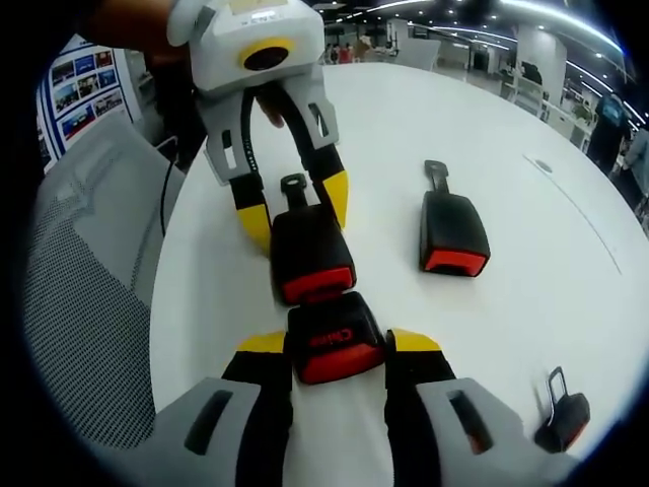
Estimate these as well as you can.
So which is further, the spot at pixel [233, 310] or the spot at pixel [422, 136]?
1) the spot at pixel [422, 136]
2) the spot at pixel [233, 310]
Answer:
1
what is distance between the spot at pixel [233, 310] and the spot at pixel [422, 136]
1) 35.1 centimetres
2) 10.5 centimetres
3) 19.2 centimetres
Answer:
1
Which is the more distant of the spot at pixel [293, 217] and the spot at pixel [219, 135]?
1) the spot at pixel [293, 217]
2) the spot at pixel [219, 135]
Answer:
1
Guess how far the spot at pixel [153, 291] is from the lens.
1) 4.5 centimetres
2) 8.5 centimetres
3) 15.9 centimetres
Answer:
3
How far from the camera would you say the spot at pixel [329, 156] is?
1) 15.4 centimetres
2) 6.5 centimetres
3) 4.3 centimetres
4) 10.0 centimetres
Answer:
1
Give the depth of the spot at pixel [460, 271] relative to the camera.
1) 8.6 centimetres
2) 14.1 centimetres
Answer:
2
How far would I have to move to get from the spot at pixel [329, 156] to the spot at pixel [153, 291] in a straight line?
1) 21.3 centimetres
2) 10.0 centimetres
Answer:
1
